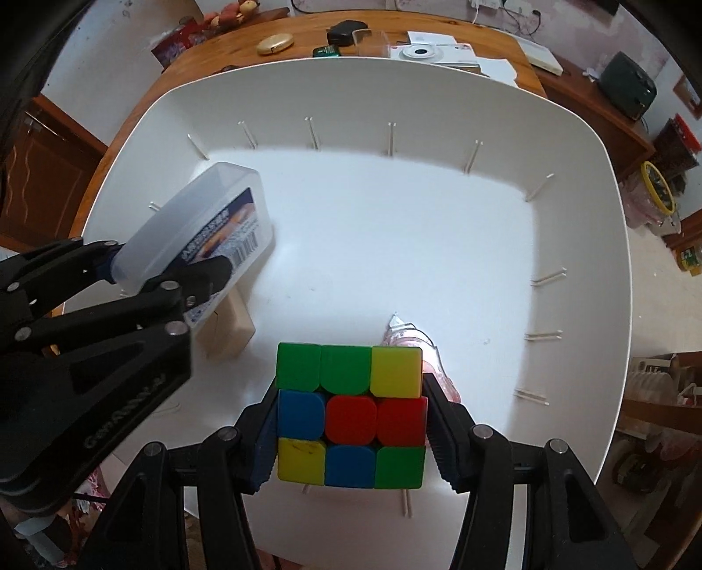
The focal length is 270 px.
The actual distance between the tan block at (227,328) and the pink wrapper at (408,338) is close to 10.2 cm.
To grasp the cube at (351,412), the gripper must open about 1.8 cm.
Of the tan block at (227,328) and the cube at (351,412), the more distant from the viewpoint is the tan block.
